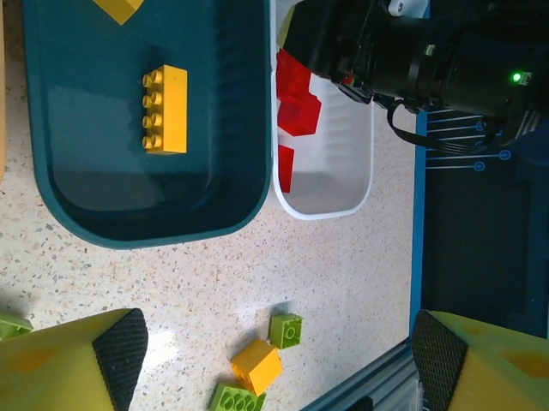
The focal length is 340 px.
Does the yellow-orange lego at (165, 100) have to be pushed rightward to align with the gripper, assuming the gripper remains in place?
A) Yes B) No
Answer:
A
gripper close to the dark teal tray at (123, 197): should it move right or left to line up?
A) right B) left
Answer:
B
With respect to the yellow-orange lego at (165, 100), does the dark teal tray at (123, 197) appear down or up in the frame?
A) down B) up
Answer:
A
